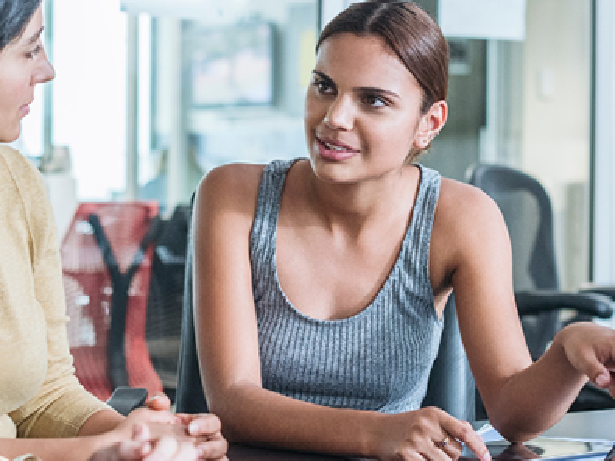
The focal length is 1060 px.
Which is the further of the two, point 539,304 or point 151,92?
point 151,92

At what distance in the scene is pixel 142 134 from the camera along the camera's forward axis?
350cm

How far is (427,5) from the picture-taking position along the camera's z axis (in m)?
3.92

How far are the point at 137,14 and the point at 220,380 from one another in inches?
76.3

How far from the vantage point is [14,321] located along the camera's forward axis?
1479 mm

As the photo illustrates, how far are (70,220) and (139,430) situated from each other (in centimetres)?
222

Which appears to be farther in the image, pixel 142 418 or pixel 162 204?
pixel 162 204

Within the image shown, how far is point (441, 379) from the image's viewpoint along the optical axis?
183 cm

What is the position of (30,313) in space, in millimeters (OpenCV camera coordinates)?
(-403, 121, 1526)

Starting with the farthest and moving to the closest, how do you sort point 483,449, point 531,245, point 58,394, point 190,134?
point 190,134 > point 531,245 > point 58,394 > point 483,449

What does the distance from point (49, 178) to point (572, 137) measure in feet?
7.23

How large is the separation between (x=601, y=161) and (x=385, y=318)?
272cm

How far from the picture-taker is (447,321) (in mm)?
1810

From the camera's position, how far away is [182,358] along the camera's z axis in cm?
176

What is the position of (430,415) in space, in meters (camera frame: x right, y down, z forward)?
(0.15, 0.23, 1.31)

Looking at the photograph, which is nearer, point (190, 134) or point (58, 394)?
point (58, 394)

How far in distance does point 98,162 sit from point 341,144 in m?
1.79

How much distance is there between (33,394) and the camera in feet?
5.08

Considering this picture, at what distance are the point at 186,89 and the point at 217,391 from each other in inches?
89.7

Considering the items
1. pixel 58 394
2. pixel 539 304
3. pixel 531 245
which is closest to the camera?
pixel 58 394

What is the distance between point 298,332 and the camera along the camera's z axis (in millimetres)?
1709

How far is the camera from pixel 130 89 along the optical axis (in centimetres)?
339

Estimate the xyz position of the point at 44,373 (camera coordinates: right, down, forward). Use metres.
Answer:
(-0.39, 0.21, 1.54)
